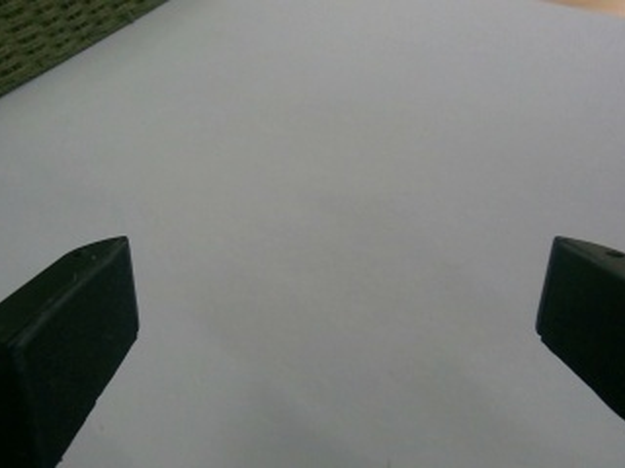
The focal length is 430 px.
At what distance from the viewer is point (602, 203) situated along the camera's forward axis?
250 millimetres

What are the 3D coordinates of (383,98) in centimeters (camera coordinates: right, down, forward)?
(5.3, -10.1, 31.8)

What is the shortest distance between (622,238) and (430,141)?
12.2 centimetres

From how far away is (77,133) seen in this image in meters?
0.314

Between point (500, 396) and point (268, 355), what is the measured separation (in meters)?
0.107

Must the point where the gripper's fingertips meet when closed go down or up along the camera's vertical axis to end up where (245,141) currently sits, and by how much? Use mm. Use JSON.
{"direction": "up", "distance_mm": 72}

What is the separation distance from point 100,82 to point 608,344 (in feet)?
1.277

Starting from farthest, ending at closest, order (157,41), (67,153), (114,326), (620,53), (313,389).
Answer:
(157,41), (620,53), (67,153), (313,389), (114,326)

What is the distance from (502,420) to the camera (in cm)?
18.4

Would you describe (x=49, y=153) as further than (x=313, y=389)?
Yes

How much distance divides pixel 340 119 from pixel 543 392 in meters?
0.208

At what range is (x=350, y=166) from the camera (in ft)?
0.911

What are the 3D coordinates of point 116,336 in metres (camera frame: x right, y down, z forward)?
(-0.039, 0.020, 0.082)

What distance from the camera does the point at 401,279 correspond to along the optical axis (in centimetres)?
22.7

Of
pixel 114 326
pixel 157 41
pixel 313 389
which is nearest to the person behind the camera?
pixel 114 326

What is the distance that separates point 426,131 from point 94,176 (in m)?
0.230

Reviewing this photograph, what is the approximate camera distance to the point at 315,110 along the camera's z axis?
31.4cm

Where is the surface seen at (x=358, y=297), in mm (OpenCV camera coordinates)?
(24, 33, 222)

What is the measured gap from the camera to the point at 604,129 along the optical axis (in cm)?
28.5

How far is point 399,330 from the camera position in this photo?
0.211 metres

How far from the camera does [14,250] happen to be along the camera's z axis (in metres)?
0.252

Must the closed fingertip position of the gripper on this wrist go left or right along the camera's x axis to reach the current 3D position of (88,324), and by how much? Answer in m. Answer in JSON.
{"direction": "left", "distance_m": 0.043}

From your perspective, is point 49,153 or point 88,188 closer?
point 88,188

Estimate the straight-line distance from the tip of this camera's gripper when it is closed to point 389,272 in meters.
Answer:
0.124

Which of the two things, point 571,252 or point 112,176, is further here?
point 112,176

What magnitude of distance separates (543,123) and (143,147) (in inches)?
10.96

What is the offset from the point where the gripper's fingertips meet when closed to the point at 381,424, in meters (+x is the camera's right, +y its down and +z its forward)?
(0.026, 0.077, 0.073)
